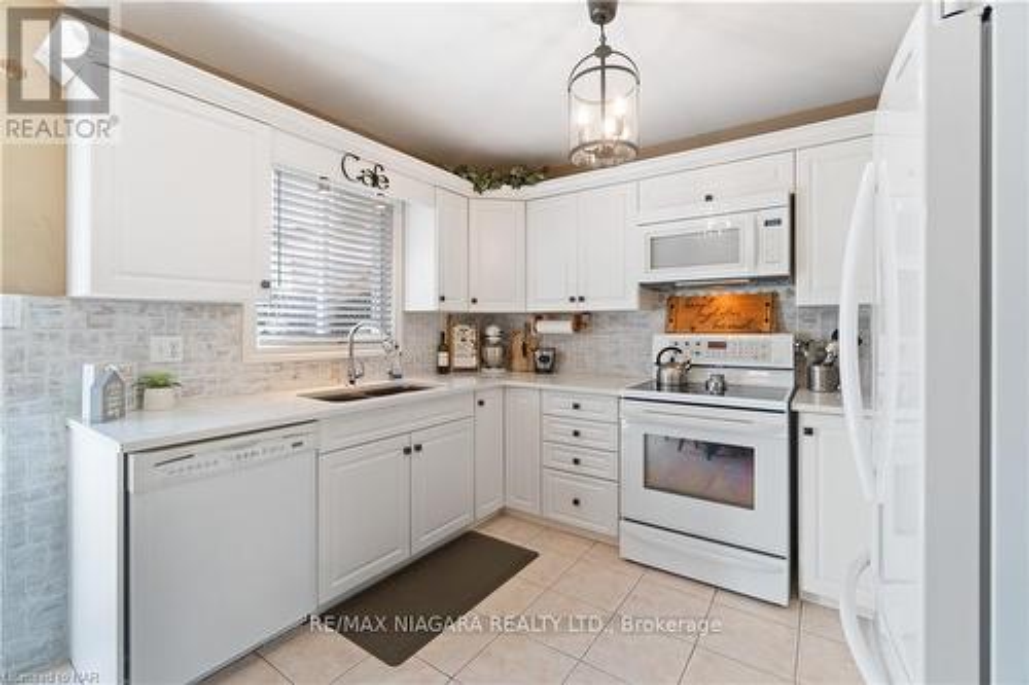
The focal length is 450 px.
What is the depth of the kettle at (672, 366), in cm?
260.2
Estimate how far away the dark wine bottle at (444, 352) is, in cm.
327.3
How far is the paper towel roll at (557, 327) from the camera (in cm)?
325.8
